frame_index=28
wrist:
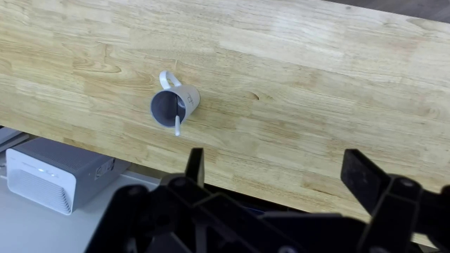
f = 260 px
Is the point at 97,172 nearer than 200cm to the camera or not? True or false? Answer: True.
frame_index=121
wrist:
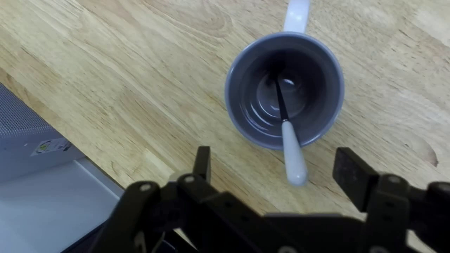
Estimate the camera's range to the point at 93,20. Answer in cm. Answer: Roughly 34.7cm from the viewpoint.
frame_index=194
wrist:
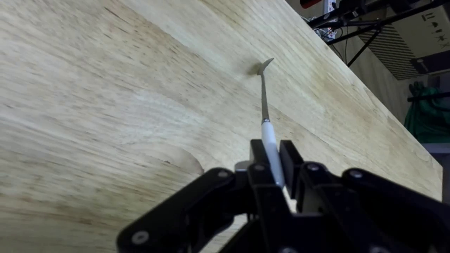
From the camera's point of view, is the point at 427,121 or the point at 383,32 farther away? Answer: The more distant is the point at 427,121.
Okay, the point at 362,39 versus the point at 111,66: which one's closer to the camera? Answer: The closer one is the point at 111,66.
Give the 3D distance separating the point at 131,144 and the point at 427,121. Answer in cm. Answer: It's about 311.8cm.
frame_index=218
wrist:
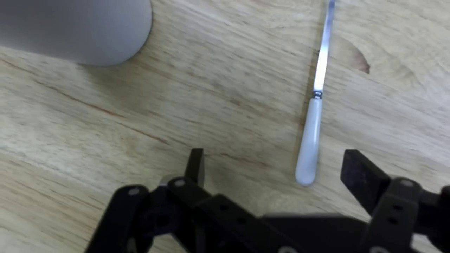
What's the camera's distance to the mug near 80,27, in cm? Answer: Estimated at 10.9cm.
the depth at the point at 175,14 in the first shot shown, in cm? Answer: The depth is 61.4cm.
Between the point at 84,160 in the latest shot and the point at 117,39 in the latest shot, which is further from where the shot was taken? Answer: The farther one is the point at 84,160 in the latest shot.
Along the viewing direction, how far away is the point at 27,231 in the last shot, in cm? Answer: About 18.4cm.
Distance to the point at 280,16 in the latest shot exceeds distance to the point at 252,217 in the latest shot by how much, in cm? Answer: Just about 9.0cm.
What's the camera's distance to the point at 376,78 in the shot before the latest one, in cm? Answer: That's 219.5cm.
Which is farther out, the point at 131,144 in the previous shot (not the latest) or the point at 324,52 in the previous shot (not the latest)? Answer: That's the point at 324,52 in the previous shot (not the latest).
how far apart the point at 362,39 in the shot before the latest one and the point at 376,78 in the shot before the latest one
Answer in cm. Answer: It comes to 37.7cm.
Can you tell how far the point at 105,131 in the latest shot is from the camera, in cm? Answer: That's 18.0cm.
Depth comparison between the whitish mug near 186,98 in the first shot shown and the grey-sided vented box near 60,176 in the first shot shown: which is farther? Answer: The grey-sided vented box is further away.
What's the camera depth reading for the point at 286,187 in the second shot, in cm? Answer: Roughly 32.0cm.
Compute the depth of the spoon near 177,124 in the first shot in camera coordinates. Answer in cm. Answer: Roughly 54.2cm.
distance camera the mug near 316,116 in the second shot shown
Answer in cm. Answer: It's 20.9cm away.
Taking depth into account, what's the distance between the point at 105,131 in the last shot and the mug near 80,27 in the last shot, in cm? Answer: It comes to 8.7cm.
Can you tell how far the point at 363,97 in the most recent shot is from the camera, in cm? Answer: Around 18.3cm.
